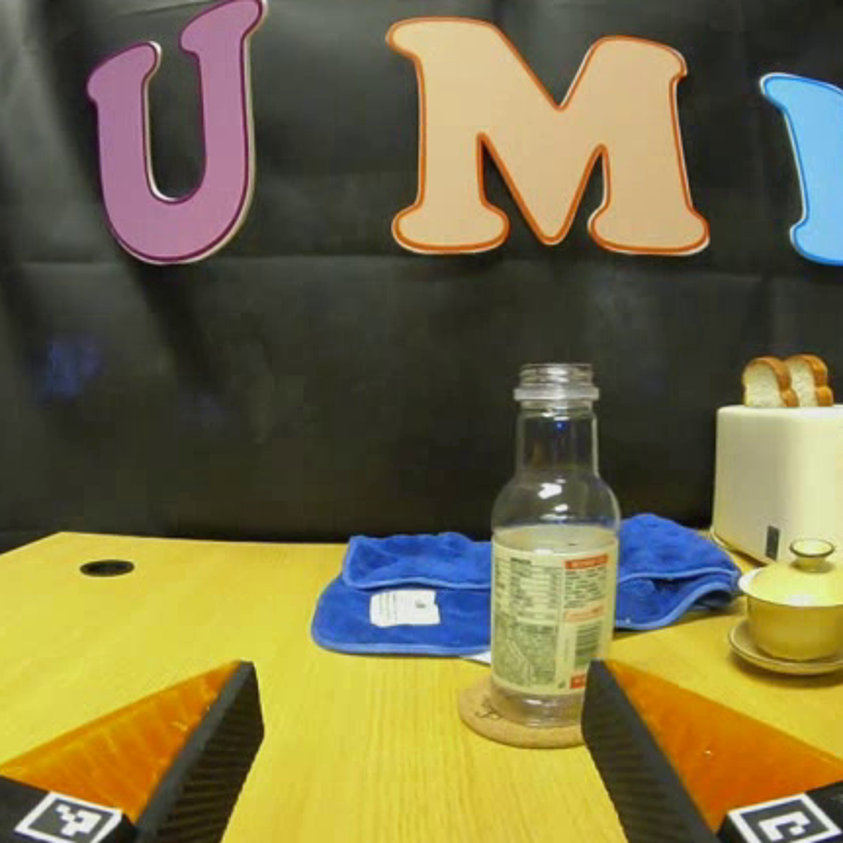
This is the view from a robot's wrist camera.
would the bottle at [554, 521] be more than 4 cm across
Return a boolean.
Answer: True
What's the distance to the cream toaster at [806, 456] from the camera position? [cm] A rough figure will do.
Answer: From the lens, the cream toaster at [806, 456] is about 42 cm away.
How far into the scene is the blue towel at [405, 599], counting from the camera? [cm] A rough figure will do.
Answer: The distance between the lens and the blue towel at [405, 599] is 45 cm.
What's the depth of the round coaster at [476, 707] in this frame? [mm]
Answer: Seen from the camera, the round coaster at [476, 707] lies at a depth of 292 mm.
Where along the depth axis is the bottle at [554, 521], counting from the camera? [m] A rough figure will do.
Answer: The distance between the lens and the bottle at [554, 521] is 0.26 m.
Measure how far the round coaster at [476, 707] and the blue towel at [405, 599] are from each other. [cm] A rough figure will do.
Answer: In the real scene, the round coaster at [476, 707] and the blue towel at [405, 599] are separated by 17 cm, point to point.
